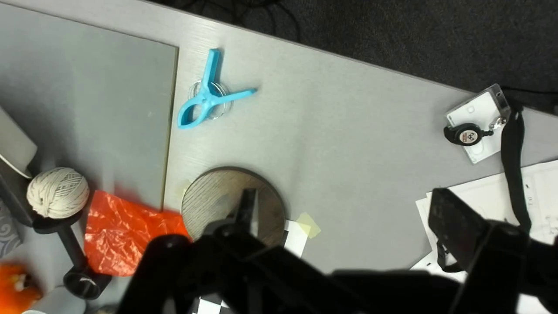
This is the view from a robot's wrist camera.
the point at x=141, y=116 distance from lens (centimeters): 49.3
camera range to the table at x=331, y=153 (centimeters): 47.0
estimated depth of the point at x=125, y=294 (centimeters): 8.7
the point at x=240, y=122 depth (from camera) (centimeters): 47.3
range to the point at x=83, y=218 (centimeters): 57.6
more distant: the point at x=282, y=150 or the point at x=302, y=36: point at x=302, y=36
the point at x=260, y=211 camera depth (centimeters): 50.6
